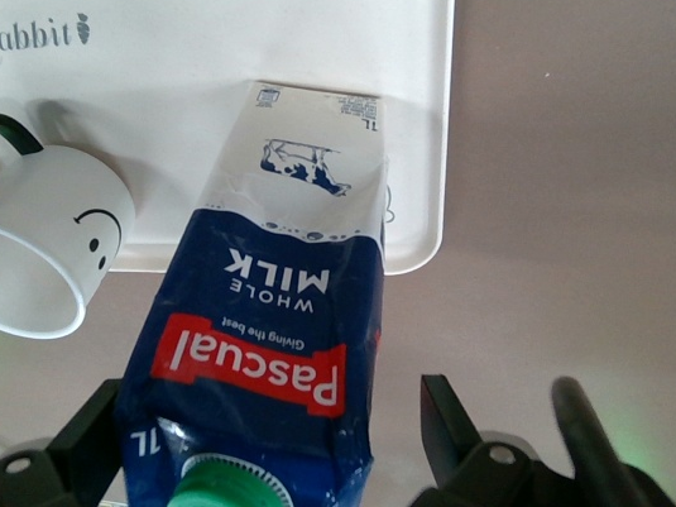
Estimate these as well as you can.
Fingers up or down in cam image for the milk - up
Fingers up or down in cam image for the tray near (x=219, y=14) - up
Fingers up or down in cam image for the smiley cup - up
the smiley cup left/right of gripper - left
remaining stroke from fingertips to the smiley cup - 93 millimetres
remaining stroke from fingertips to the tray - 106 millimetres
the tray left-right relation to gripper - left
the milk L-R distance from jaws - right: 2 millimetres
